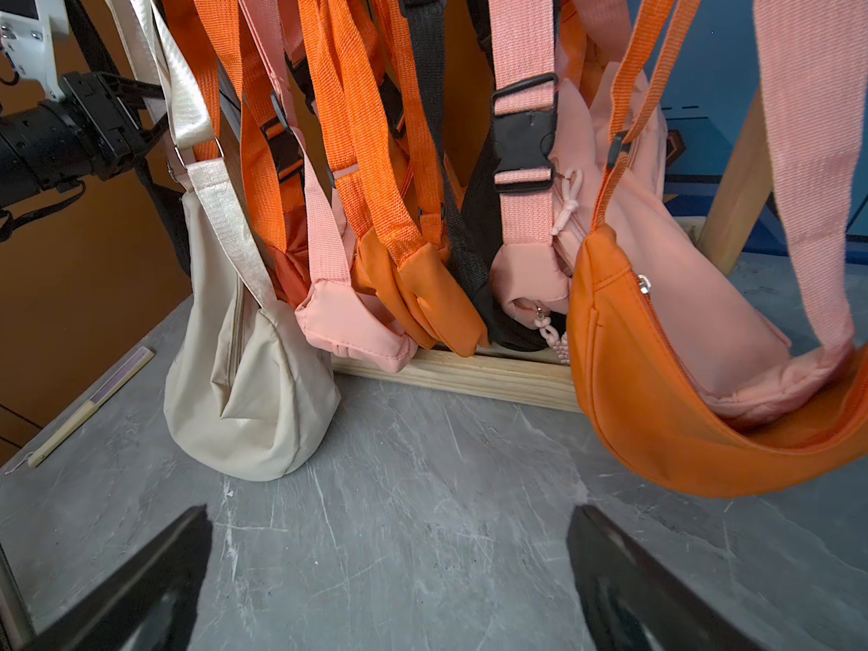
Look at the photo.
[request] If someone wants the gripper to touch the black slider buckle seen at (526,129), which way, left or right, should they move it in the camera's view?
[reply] right
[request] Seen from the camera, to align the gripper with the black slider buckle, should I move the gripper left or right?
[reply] right
